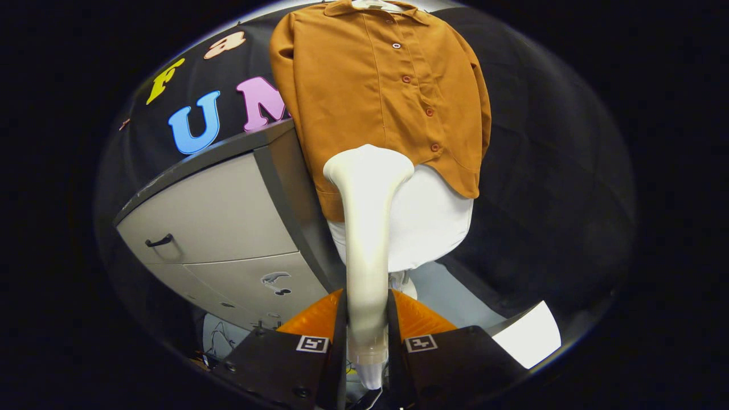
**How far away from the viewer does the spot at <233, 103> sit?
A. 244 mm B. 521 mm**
B.

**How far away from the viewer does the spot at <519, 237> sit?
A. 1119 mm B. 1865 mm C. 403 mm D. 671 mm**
D.

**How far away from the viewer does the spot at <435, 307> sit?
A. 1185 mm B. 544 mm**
A.

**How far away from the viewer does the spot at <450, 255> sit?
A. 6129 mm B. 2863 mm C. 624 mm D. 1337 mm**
D.

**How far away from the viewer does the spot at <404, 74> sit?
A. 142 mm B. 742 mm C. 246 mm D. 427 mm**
C.

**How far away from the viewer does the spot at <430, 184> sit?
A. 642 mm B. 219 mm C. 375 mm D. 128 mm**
C.

